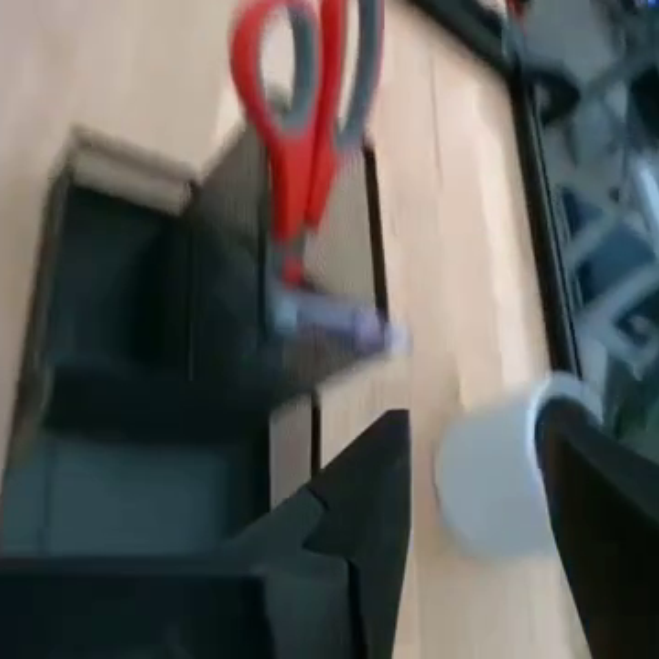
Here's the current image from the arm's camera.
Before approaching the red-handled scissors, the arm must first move 5.0 cm left and 4.6 cm up.
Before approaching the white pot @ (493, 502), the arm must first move 3.1 cm right and 14.4 cm down.
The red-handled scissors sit 21.7 cm from the camera.
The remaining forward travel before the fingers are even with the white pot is 17.3 cm.
